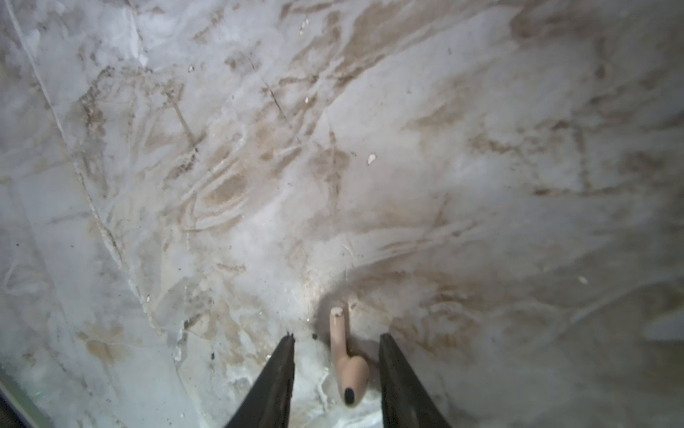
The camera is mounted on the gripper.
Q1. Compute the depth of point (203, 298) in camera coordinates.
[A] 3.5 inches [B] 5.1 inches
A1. [B]

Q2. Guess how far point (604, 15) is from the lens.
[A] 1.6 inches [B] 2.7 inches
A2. [B]

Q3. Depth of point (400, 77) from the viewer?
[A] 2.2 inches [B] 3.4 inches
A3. [B]

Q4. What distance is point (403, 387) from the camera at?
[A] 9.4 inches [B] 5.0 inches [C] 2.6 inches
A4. [C]

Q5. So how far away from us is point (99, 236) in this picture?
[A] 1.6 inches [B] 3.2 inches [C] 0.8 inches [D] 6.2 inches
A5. [D]

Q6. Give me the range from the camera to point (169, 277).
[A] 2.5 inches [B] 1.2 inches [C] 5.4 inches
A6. [C]

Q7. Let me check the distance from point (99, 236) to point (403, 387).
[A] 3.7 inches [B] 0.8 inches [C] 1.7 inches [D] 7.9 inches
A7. [D]

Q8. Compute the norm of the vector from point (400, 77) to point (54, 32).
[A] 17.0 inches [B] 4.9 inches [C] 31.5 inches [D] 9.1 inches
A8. [D]

